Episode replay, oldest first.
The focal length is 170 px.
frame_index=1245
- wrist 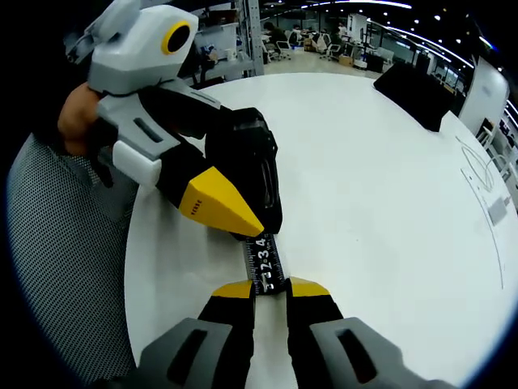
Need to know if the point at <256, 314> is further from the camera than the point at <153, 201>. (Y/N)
N.
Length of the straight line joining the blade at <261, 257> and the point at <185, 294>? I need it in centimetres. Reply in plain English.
From the blade at <261, 257> to the point at <185, 294> it is 7.5 centimetres.
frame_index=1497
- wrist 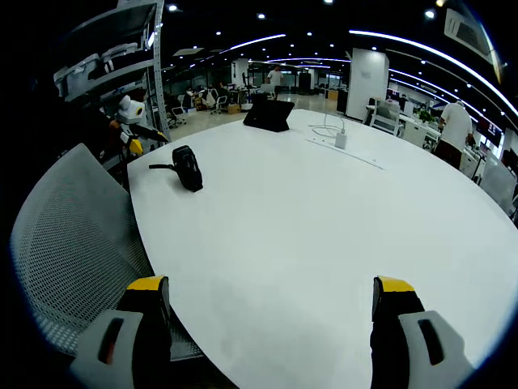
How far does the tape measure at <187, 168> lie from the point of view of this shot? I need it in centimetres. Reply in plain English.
Measured from the camera, the tape measure at <187, 168> is 33.1 centimetres away.
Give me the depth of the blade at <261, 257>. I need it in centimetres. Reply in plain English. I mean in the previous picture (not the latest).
From the lens, the blade at <261, 257> is about 11.9 centimetres away.
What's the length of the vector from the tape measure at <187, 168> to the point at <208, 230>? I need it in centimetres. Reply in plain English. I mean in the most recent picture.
The tape measure at <187, 168> and the point at <208, 230> sit about 14.8 centimetres from each other.
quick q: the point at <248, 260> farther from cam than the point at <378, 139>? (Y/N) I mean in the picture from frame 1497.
N.
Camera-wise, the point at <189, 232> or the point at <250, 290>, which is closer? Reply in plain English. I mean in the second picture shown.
Between the point at <189, 232> and the point at <250, 290>, the one more in the foreground is the point at <250, 290>.
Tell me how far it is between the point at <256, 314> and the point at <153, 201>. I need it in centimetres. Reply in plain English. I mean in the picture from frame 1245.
The real-world distance between the point at <256, 314> and the point at <153, 201> is approximately 16.7 centimetres.
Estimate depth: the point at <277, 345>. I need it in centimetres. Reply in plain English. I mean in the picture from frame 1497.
The point at <277, 345> has a depth from the camera of 13.5 centimetres.
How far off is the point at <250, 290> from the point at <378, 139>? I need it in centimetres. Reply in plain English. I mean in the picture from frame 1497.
Straight-line distance, the point at <378, 139> to the point at <250, 290>: 83.7 centimetres.
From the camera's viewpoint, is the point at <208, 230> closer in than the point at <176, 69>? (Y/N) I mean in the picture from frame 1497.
Y.
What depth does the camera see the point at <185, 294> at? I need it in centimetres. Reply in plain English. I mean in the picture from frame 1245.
Looking through the camera, the point at <185, 294> is about 11.8 centimetres away.
